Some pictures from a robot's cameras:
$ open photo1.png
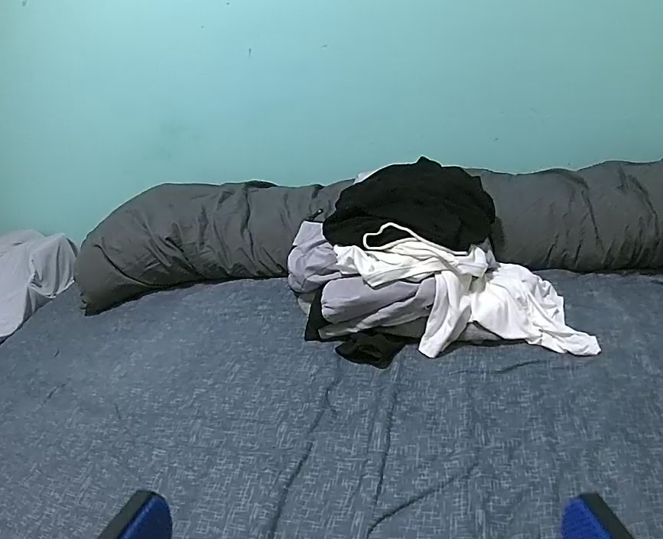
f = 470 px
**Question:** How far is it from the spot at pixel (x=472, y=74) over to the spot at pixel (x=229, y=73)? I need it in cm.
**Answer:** 69.6cm

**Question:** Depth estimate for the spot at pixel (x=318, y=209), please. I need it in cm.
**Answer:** 116.3cm

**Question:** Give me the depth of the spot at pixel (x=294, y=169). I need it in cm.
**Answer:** 139.1cm

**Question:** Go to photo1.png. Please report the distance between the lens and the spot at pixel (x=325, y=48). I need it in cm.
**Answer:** 124.2cm

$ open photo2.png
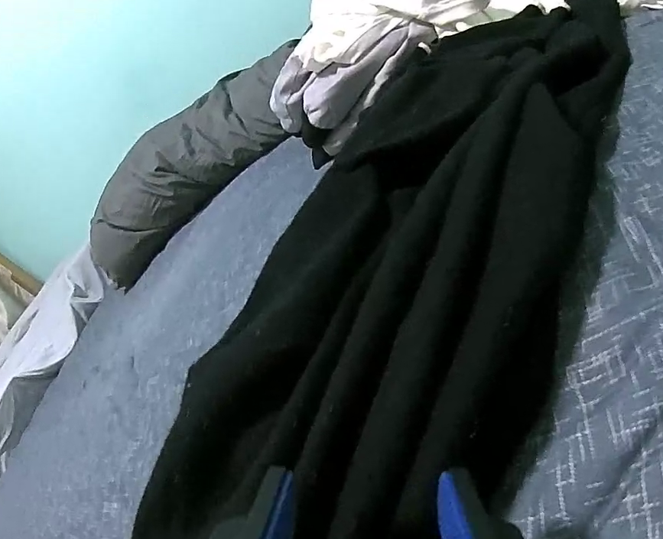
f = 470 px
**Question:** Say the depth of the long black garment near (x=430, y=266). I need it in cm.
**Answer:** 19.0cm

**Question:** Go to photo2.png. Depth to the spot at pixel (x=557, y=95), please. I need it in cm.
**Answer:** 25.8cm

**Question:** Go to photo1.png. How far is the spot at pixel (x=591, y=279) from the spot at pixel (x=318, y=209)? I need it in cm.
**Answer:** 66.1cm

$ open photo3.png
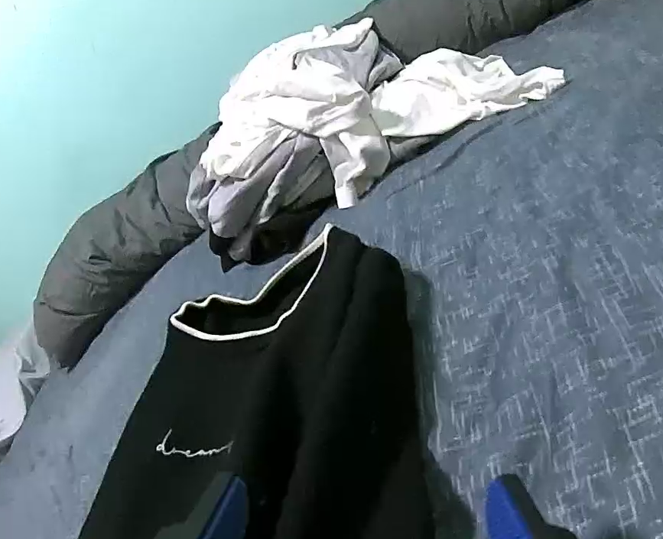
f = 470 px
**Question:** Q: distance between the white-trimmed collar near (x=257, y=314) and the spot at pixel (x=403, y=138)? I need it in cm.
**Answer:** 26.7cm

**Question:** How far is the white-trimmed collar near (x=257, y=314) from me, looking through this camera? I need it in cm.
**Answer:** 41.1cm

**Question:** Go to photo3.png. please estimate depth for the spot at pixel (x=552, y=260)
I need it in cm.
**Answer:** 24.7cm

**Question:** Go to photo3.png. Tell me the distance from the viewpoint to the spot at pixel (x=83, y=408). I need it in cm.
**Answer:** 69.8cm

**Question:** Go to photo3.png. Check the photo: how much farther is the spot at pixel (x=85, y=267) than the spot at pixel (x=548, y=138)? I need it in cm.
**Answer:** 62.1cm

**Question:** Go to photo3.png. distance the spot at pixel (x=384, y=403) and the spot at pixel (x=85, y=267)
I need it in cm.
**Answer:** 96.3cm

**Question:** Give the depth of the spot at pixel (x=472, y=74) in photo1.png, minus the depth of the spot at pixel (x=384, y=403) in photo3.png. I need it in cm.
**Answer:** 95.5cm

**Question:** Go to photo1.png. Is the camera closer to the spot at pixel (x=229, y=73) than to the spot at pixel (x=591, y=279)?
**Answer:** no

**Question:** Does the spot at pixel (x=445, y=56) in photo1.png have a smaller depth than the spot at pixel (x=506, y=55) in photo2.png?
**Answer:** no

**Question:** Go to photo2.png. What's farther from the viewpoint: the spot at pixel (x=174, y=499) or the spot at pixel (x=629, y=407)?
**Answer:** the spot at pixel (x=174, y=499)

